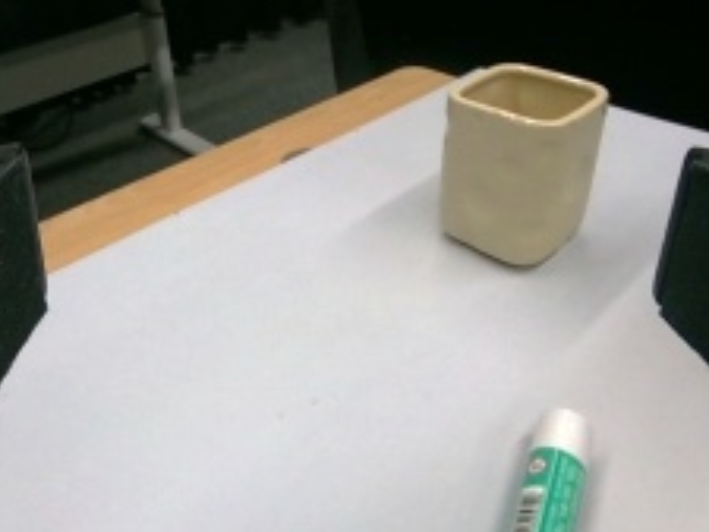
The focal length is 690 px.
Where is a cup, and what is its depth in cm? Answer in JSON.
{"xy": [537, 203], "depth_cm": 41.7}
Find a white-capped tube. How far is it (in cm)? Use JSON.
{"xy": [549, 480], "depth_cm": 29.0}
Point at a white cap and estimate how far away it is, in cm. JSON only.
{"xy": [565, 429], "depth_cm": 31.1}
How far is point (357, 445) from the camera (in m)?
0.341
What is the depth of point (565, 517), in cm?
27.8
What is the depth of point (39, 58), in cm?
175.8
